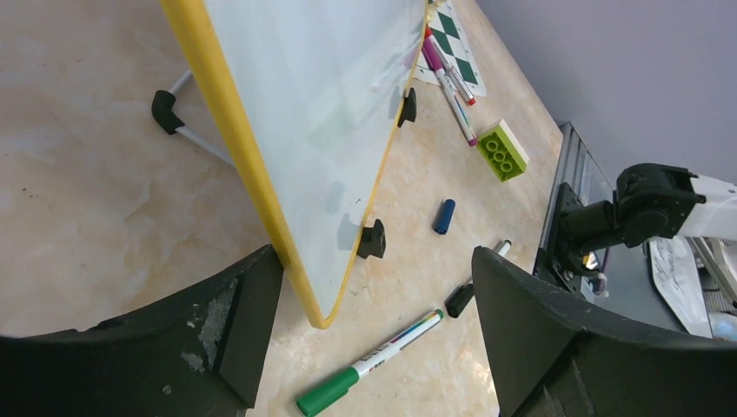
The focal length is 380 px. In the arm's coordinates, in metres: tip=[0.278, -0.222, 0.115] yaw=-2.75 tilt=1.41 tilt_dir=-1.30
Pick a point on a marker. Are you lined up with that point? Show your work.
Marker: at (323, 395)
Going straight down, the gripper lands at: (320, 282)
Error right in the image ≈ 0.038 m
Error up in the image ≈ -0.046 m
Image right, in the arm's axes = (cos(yaw), sin(yaw)) = (cos(-2.75), sin(-2.75)) = (-0.924, -0.382)
Image up, in the arm's axes = (-sin(yaw), cos(yaw)) = (0.382, -0.924)
Move = error right · image right + error up · image up = 0.038 · (-0.924, -0.382) + (-0.046) · (0.382, -0.924) = (-0.053, 0.028) m
New position = tip + move = (0.278, -0.222) + (-0.053, 0.028) = (0.225, -0.194) m
Distance to move = √((-0.053)² + 0.028²) = 0.060 m
Lined up (within 0.02 m)? 0.060 ≥ 0.02, so no
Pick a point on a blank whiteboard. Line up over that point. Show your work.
Blank whiteboard: at (302, 64)
Going straight down, the gripper lands at: (320, 282)
Error right in the image ≈ -0.052 m
Error up in the image ≈ 0.046 m
Image right, in the arm's axes = (cos(yaw), sin(yaw)) = (cos(-2.75), sin(-2.75)) = (-0.924, -0.382)
Image up, in the arm's axes = (-sin(yaw), cos(yaw)) = (0.382, -0.924)
Move = error right · image right + error up · image up = -0.052 · (-0.924, -0.382) + 0.046 · (0.382, -0.924) = (0.066, -0.023) m
New position = tip + move = (0.278, -0.222) + (0.066, -0.023) = (0.344, -0.245) m
Distance to move = √(0.066² + (-0.023)²) = 0.070 m
Lined up already (within 0.02 m)? 0.070 ≥ 0.02, so no
